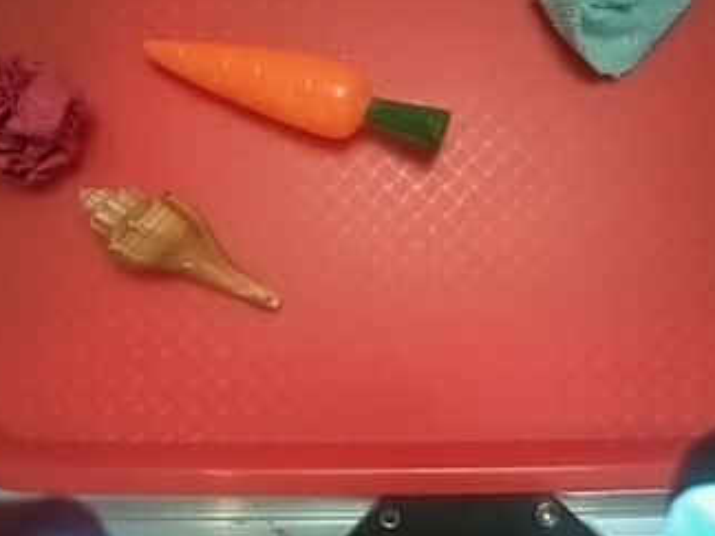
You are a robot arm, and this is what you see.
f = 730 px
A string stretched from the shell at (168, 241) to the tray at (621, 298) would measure 176mm.
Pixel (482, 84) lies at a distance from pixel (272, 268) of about 113mm.
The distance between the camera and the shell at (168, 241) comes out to 272mm.
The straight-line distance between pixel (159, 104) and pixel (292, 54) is 61mm.
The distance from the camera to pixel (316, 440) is 286mm.
